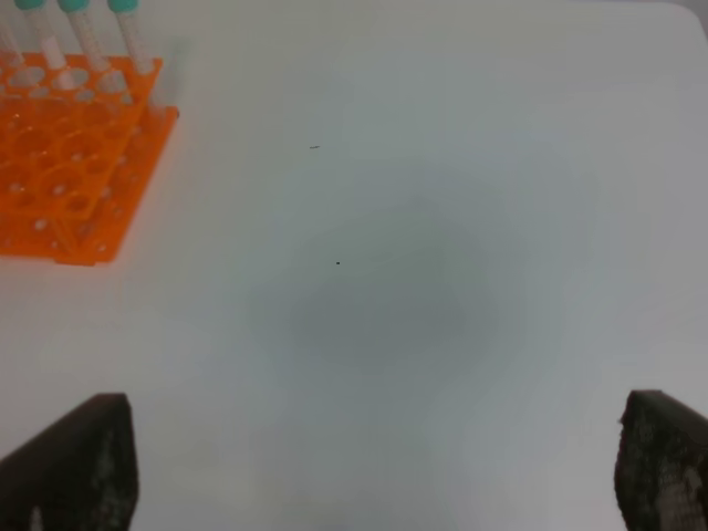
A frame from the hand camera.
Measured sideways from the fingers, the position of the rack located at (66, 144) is 7.2 inches left.
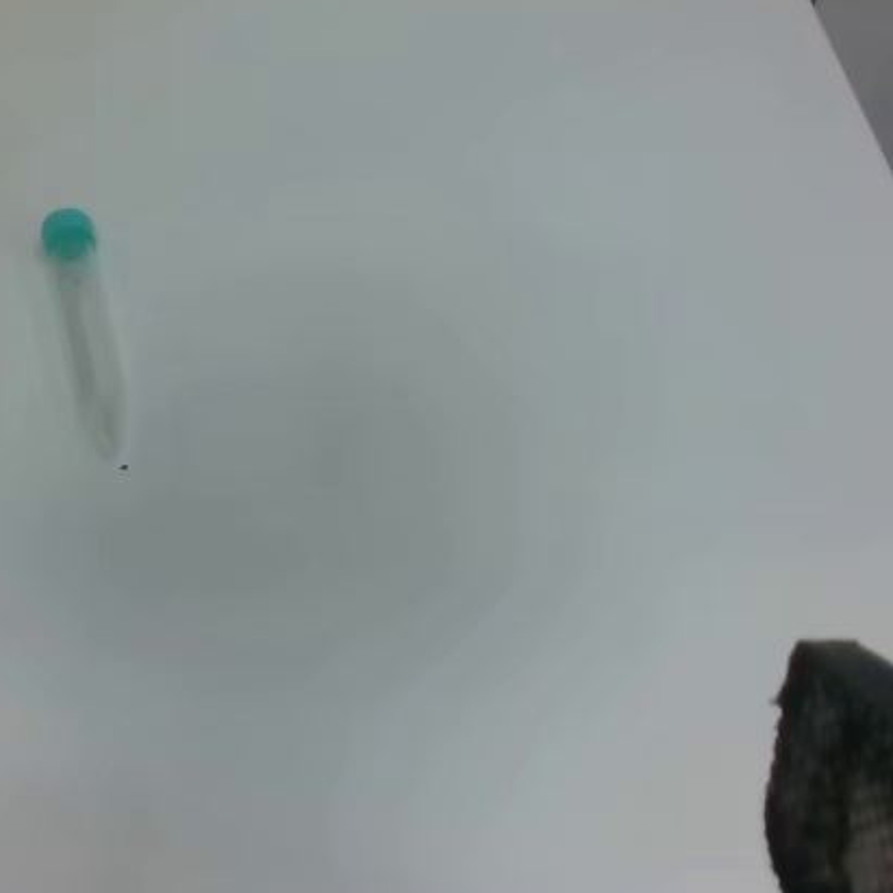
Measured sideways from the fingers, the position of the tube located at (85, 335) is 2.4 inches left.
